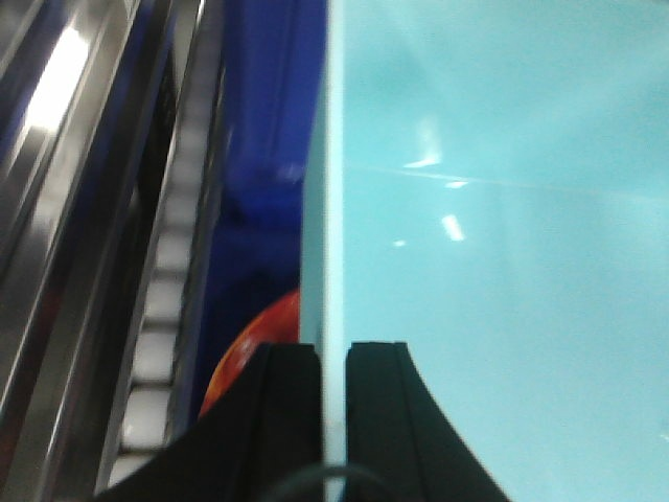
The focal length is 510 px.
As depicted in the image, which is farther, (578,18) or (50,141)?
(50,141)

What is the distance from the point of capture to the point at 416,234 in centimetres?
24.4

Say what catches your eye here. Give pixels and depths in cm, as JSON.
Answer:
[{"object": "blue bin", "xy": [502, 263], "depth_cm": 23.7}]

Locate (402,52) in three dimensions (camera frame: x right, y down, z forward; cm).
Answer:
(3.6, -7.8, 22.8)

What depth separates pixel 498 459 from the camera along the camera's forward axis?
0.691ft

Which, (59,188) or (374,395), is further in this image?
(59,188)

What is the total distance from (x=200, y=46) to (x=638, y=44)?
0.381 metres

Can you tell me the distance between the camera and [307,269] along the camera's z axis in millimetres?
171

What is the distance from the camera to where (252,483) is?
0.073 m

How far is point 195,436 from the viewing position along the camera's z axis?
0.079 m

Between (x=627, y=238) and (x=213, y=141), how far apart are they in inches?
12.71

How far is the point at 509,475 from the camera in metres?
0.211

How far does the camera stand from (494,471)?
0.210 m

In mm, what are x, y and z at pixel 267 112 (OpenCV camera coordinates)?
(-36, -78, 346)

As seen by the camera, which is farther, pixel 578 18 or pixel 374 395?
pixel 578 18

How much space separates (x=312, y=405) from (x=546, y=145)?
20.7 centimetres

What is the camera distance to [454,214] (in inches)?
9.86

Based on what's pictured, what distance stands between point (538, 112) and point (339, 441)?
8.31 inches
